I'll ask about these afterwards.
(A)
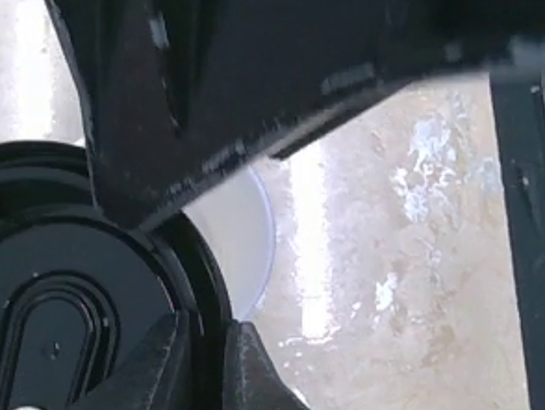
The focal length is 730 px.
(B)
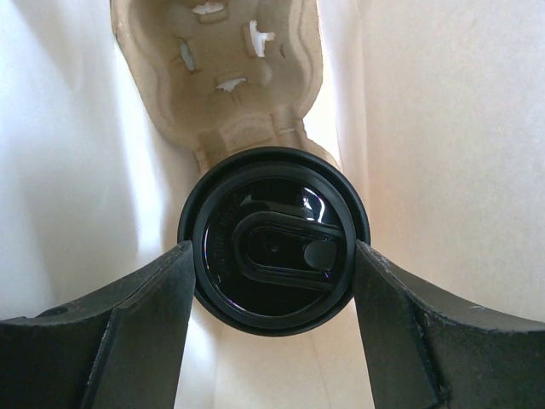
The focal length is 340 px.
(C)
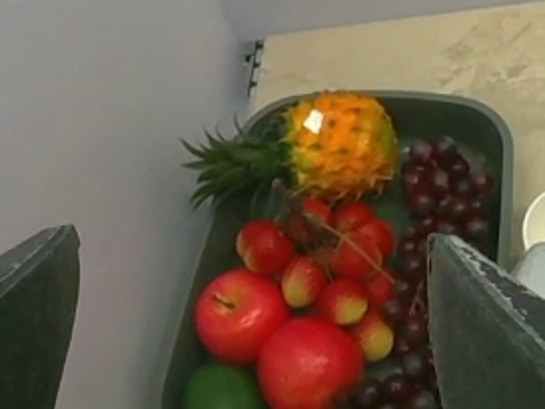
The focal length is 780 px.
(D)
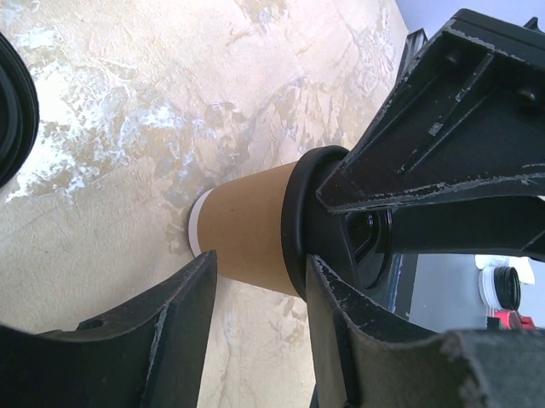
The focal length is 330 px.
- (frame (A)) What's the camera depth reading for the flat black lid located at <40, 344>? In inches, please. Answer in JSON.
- {"value_in": 6.3}
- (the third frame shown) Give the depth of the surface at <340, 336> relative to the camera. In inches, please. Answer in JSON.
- {"value_in": 23.7}
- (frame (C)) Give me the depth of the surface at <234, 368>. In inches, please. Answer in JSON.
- {"value_in": 24.4}
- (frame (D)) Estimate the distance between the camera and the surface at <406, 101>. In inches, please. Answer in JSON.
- {"value_in": 5.2}
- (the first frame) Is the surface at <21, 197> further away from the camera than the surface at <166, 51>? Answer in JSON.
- {"value": true}
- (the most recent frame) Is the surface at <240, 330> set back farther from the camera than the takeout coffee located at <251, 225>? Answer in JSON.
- {"value": true}
